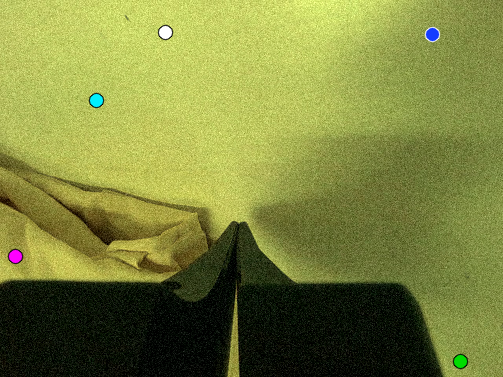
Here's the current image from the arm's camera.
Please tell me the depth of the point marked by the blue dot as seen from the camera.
8.7 cm
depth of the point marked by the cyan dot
16.7 cm
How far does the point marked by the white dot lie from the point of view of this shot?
12.6 cm
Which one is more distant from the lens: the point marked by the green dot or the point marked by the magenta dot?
the point marked by the magenta dot
